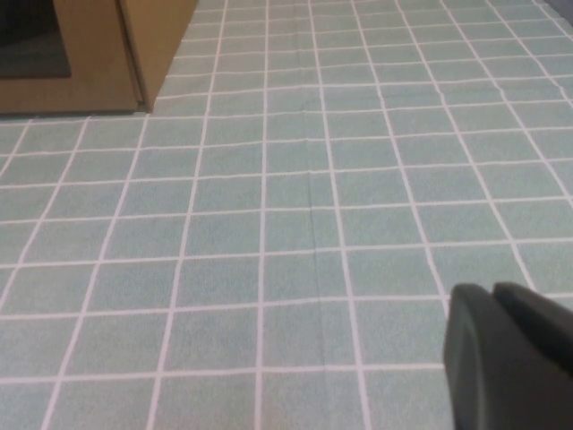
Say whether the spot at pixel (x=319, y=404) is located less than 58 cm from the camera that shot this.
Yes.
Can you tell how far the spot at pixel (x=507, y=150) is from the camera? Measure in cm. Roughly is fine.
39
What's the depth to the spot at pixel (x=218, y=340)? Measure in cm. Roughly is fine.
27
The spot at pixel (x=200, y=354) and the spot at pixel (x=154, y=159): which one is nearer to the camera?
spot at pixel (x=200, y=354)
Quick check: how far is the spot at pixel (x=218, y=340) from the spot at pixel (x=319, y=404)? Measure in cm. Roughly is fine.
6
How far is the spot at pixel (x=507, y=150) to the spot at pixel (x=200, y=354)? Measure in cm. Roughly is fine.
26
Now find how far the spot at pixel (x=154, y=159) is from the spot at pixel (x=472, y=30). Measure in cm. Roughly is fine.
36
